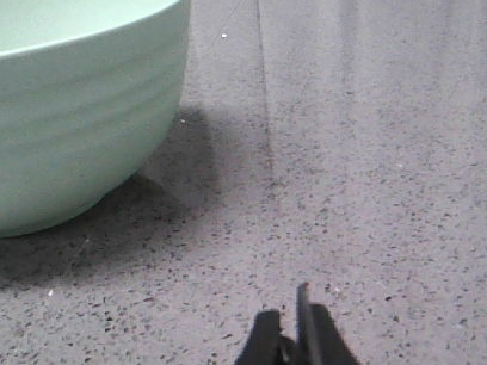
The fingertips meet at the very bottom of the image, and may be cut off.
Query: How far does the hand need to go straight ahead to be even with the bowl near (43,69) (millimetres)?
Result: 103
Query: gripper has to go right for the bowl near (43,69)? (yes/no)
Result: No
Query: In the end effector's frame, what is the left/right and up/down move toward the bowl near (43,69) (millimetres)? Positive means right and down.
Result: [-85, -40]
